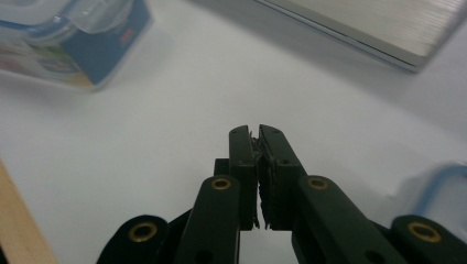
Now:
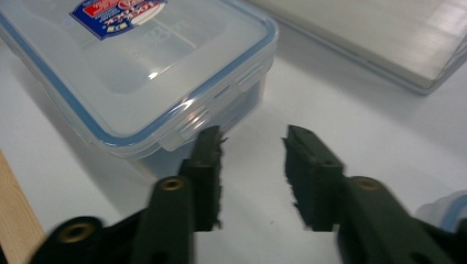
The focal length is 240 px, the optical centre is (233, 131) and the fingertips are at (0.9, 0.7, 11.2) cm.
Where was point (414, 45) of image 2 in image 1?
[405, 22]
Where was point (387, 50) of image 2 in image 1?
[376, 28]
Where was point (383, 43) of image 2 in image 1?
[373, 21]
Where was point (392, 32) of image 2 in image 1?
[383, 10]
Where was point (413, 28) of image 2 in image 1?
[405, 3]
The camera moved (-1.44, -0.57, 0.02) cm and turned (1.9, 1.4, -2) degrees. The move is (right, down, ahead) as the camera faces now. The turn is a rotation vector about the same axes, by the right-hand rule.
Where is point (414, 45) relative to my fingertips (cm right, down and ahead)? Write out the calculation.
In image 1: (405, 22)
Lens distortion: small
With the camera's turn undone = (405, 22) rotated by (-1.9, -1.4, 2) degrees = (397, 39)
Shift in x = 397 - 414 = -17 px
Pixels from centre = 397 - 233 = 164 px
Depth = (focal length * move right - pixels from centre * move ahead) / shift = (240 * (-1.44) - 164 * 0.02) / (-17) = (-345.6 - 3.28) / (-17) = -348.88 / (-17) = 20.5 cm
Right of the camera ≈ 15.7 cm
Down from the camera ≈ -7.4 cm
Offset = (right, down, depth) - fingertips = (15.7, -7.4, 20.5) - (0.9, 0.7, 11.2) = (14.8, -8.1, 9.3) cm
Would the fingertips close on that exact spot? no
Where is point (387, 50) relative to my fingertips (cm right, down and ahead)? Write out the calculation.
In image 1: (376, 28)
Lens distortion: small
With the camera's turn undone = (376, 28) rotated by (-1.9, -1.4, 2) degrees = (370, 43)
Shift in x = 370 - 387 = -17 px
Pixels from centre = 370 - 233 = 137 px
Depth = (focal length * move right - pixels from centre * move ahead) / shift = (240 * (-1.44) - 137 * 0.02) / (-17) = (-345.6 - 2.74) / (-17) = -348.34 / (-17) = 20.5 cm
Right of the camera ≈ 13.3 cm
Down from the camera ≈ -7.1 cm
Offset = (right, down, depth) - fingertips = (13.3, -7.1, 20.5) - (0.9, 0.7, 11.2) = (12.4, -7.8, 9.3) cm
Would the fingertips close on that exact spot? no
